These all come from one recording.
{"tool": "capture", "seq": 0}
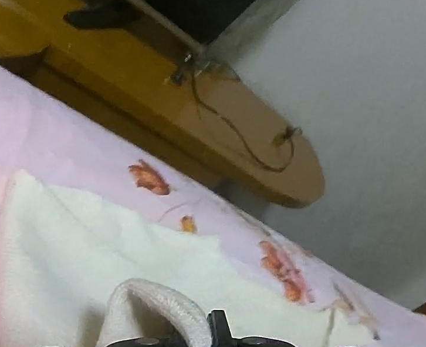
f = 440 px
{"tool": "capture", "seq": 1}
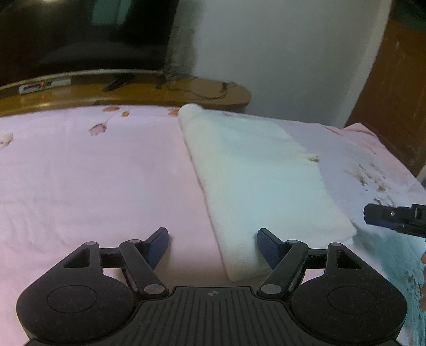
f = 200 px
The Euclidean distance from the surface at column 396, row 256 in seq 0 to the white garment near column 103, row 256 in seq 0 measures 169.7 cm.
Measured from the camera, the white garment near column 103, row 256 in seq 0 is 21.6 cm away.
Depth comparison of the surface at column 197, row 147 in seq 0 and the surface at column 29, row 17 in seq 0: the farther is the surface at column 197, row 147 in seq 0.
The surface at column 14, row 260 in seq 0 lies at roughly 17.2 cm from the camera.
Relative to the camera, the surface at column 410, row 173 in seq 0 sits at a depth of 137.8 cm.
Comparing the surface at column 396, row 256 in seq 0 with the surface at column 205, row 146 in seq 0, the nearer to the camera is the surface at column 205, row 146 in seq 0.
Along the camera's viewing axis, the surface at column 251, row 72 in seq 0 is 106.4 cm out.
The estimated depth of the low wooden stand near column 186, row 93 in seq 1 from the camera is 74.4 cm.
